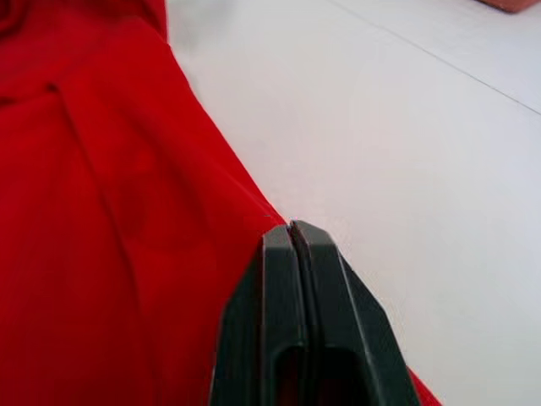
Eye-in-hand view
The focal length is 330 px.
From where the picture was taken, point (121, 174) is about 14cm away.
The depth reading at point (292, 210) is 15cm.
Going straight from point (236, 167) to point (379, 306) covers 10cm.
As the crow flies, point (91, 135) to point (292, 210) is 10cm.
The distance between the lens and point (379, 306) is 7cm.
